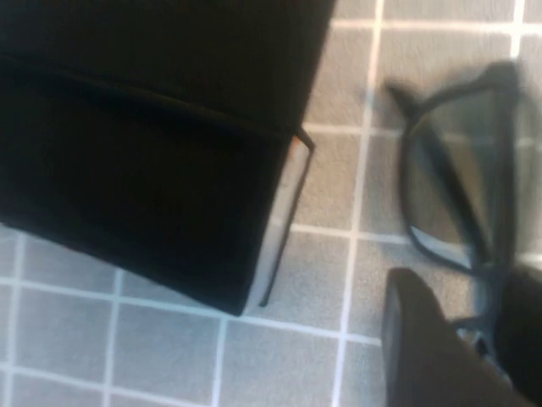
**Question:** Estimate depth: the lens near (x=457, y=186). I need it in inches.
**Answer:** It's about 7.5 in away.

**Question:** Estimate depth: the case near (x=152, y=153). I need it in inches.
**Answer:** It's about 7.0 in away.

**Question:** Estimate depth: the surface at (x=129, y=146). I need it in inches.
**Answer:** It's about 7.1 in away.

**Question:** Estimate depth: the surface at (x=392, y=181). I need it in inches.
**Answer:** It's about 7.7 in away.

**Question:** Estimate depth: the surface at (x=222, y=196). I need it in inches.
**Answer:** It's about 6.8 in away.

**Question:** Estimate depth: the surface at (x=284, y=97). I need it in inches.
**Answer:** It's about 6.5 in away.

